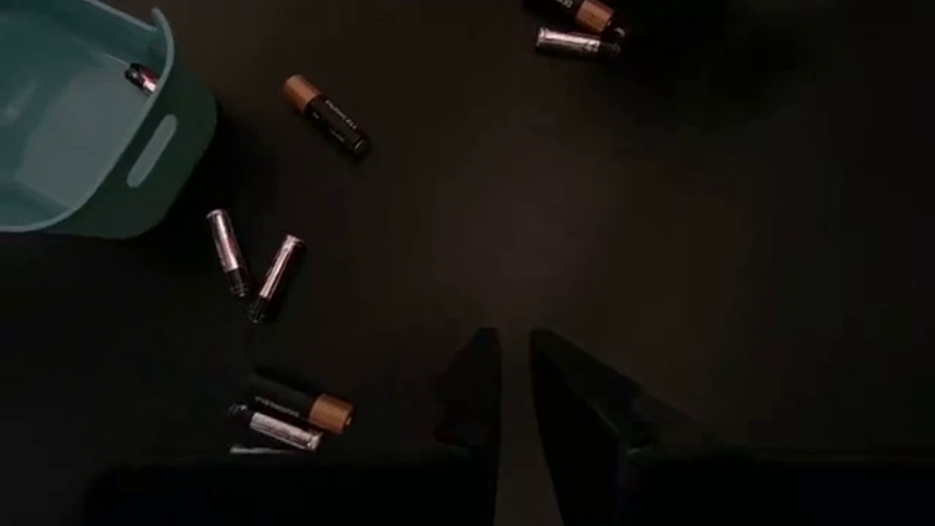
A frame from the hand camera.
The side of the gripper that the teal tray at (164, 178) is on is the left.
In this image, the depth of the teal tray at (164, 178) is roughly 0.21 metres.
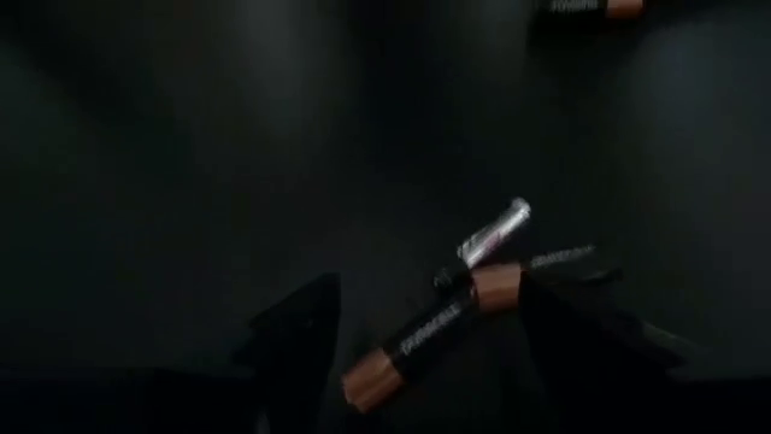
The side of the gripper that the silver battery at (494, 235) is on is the right.
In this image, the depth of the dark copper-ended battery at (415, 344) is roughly 0.12 metres.
